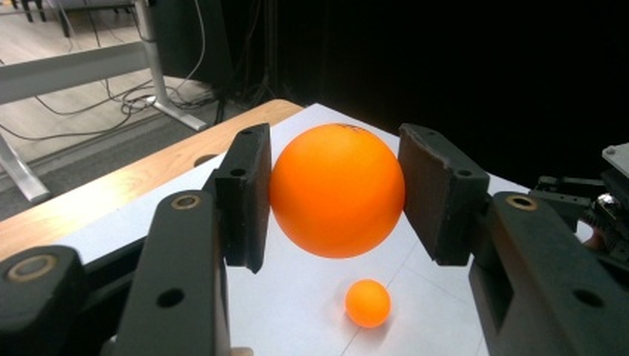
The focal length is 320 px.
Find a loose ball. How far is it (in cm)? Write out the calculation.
Position in the image: (367, 303)
Edges: (367, 279), (367, 328)
Size in pixels = 328 - 279 = 49 px
True size ≈ 4.0 cm
Depth = focal length * true size / size in pixels = 320 * 4.0 / 49 = 26.1 cm
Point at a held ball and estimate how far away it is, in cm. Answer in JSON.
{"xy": [337, 192], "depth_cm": 9.0}
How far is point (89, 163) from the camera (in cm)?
150.9
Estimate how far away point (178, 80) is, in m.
2.25
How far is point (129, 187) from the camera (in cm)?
44.4
